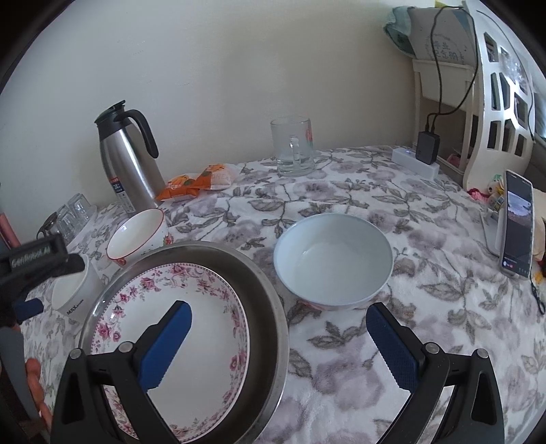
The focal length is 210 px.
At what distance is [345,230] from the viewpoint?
0.735 ft

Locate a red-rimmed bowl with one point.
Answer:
(137, 235)

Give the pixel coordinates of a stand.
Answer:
[491, 232]

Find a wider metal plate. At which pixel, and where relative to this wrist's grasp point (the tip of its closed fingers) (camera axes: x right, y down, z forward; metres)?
(264, 290), offset (-0.011, 0.003, 0.035)

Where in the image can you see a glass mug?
(295, 147)

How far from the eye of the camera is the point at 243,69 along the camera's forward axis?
1.254 ft

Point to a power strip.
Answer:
(416, 164)

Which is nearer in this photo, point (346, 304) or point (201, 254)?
point (346, 304)

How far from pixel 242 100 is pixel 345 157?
29.5cm

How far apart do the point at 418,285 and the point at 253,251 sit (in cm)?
21.4

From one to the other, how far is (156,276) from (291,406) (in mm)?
190

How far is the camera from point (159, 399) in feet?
0.41

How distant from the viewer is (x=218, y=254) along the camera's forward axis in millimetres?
206

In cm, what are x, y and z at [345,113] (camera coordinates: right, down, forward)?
(18.6, -34.6, 47.3)

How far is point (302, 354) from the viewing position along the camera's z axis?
0.17 meters

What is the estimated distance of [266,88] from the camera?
1.389 ft

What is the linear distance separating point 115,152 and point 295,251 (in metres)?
0.43

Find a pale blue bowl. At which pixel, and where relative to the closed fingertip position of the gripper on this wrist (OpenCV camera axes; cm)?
(334,260), offset (6.1, -1.6, 9.0)

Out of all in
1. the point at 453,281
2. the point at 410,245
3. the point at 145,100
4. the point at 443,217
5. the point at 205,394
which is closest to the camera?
the point at 205,394

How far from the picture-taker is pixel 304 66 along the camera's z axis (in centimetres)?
38.6

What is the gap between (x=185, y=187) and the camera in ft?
1.32

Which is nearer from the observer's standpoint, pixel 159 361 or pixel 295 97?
pixel 159 361

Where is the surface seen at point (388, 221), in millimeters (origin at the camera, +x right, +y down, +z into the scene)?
(158, -27, 268)
